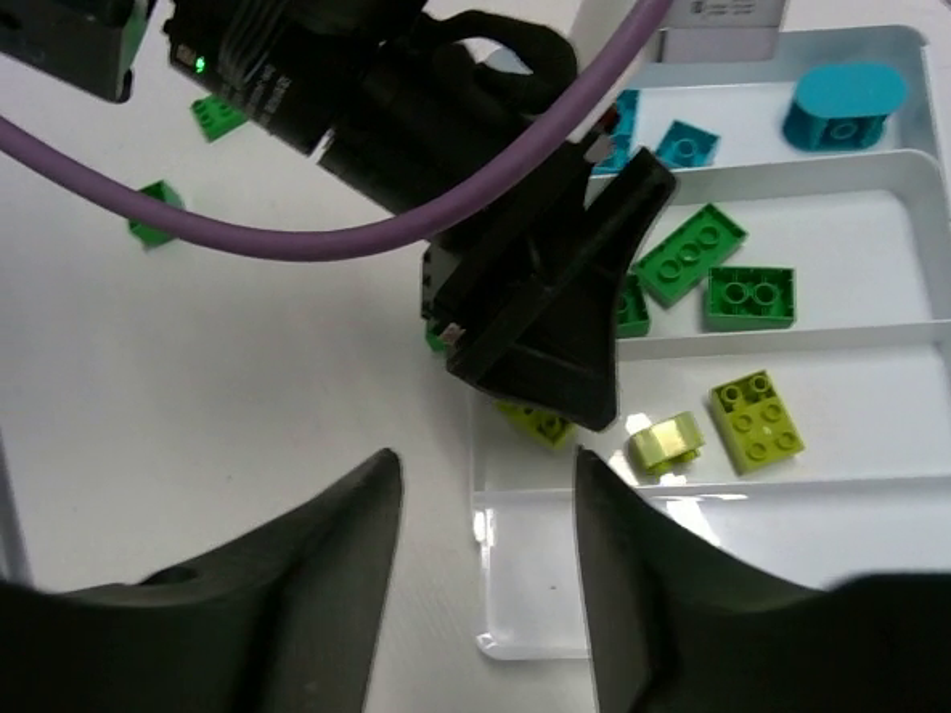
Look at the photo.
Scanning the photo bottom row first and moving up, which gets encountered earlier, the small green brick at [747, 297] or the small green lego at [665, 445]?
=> the small green lego
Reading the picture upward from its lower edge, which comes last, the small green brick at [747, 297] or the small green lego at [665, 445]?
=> the small green brick
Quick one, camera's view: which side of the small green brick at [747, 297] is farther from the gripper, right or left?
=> right
